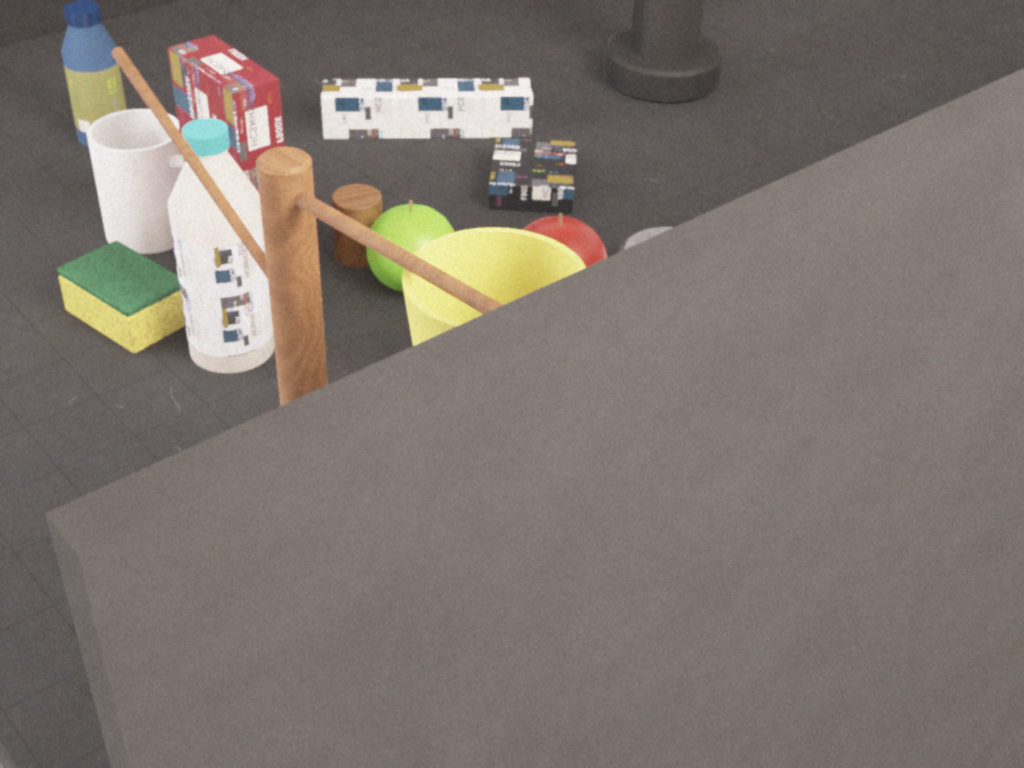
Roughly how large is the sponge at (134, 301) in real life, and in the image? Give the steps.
Real span ≈ 9.6 cm
Edges: (73, 261), (178, 329)
Span in the image = √((178 - 73)² + (329 - 261)²) = 125 px
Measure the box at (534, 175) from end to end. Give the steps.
Real span ≈ 7.4 cm
Edges: (491, 173), (574, 178)
Span in the image = √((574 - 491)² + (178 - 173)²) = 83 px
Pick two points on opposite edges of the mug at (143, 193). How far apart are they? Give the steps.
Real span ≈ 12.0 cm
Edges: (128, 110), (155, 252)
Span in the image = √((155 - 128)² + (252 - 110)²) = 145 px
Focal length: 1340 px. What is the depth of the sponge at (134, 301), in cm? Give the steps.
Depth = focal length · real span / span in the image = 1340 · 9.6 / 125 = 102.9 cm
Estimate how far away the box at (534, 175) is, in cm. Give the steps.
Depth = focal length · real span / span in the image = 1340 · 7.4 / 83 = 119.5 cm
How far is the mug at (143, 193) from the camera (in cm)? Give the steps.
Depth = focal length · real span / span in the image = 1340 · 12.0 / 145 = 110.9 cm
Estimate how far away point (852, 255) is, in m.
0.546
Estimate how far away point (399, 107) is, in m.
1.260
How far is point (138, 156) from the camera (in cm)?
105.7
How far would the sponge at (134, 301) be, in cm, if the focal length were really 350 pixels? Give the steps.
Depth = focal length · real span / span in the image = 350 · 9.6 / 125 = 26.9 cm
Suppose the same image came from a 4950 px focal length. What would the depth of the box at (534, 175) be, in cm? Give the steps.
Depth = focal length · real span / span in the image = 4950 · 7.4 / 83 = 441.3 cm
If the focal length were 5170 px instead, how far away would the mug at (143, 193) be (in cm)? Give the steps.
Depth = focal length · real span / span in the image = 5170 · 12.0 / 145 = 427.9 cm
